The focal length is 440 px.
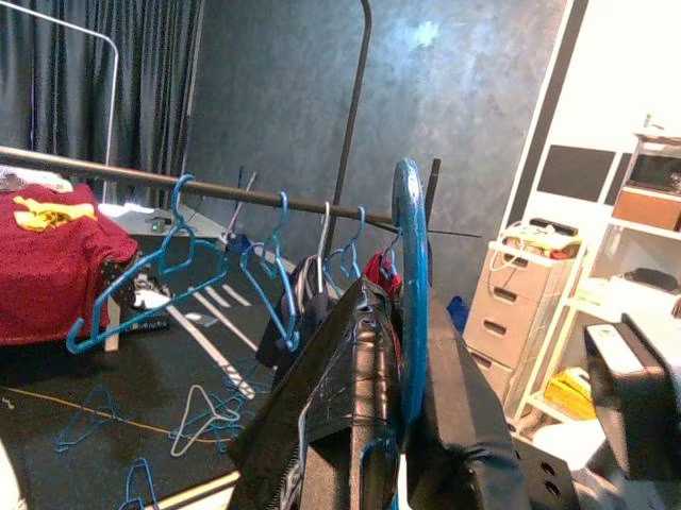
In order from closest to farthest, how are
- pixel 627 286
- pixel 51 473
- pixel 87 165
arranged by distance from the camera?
pixel 87 165 → pixel 51 473 → pixel 627 286

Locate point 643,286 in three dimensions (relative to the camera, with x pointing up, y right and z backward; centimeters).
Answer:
(-10.0, 94.2, -134.3)

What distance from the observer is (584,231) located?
1639 millimetres

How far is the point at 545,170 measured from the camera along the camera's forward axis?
1.740 m

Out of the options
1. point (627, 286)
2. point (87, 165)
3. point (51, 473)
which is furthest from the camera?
point (627, 286)

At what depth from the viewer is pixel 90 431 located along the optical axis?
1.144 meters

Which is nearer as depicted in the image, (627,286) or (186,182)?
(186,182)

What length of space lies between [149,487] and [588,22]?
2095 mm

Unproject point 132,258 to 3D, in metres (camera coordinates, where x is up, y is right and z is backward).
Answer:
(-0.014, -0.680, -1.400)

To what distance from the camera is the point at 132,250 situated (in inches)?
56.54

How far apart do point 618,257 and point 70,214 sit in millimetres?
1889

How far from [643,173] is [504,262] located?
563 mm

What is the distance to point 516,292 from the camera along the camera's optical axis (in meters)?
1.528

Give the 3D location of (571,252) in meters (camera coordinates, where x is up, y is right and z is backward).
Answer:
(0.007, 0.815, -1.526)

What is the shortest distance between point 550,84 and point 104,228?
1767mm

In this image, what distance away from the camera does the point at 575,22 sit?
1.667 m

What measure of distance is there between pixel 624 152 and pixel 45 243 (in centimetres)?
195.7

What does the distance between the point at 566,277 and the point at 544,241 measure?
0.666 ft

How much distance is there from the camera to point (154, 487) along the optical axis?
1025mm

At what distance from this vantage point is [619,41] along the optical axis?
156.5cm

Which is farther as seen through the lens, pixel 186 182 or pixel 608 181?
pixel 608 181

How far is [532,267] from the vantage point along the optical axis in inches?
58.38
